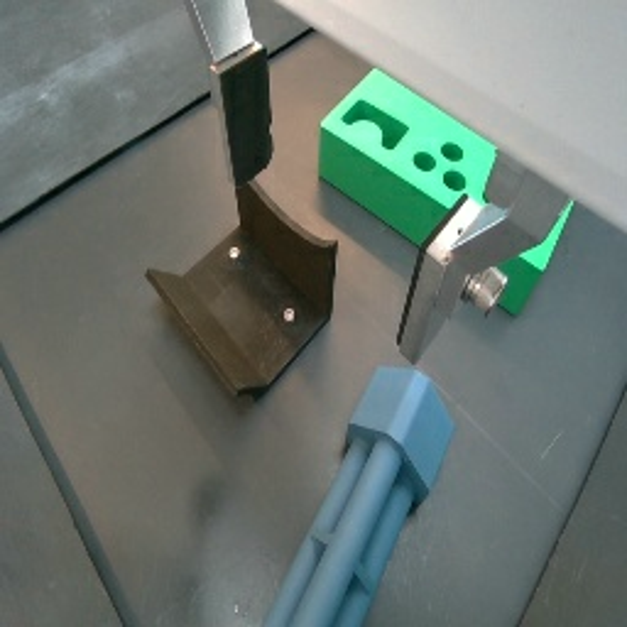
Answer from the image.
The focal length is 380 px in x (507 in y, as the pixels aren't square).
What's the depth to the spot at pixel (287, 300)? Roughly 34.3 cm from the viewpoint.
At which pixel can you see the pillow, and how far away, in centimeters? The camera can't see the pillow from here.
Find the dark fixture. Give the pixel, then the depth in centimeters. (248, 307), 34.0 cm
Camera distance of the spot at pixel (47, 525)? Approximately 24.8 cm.
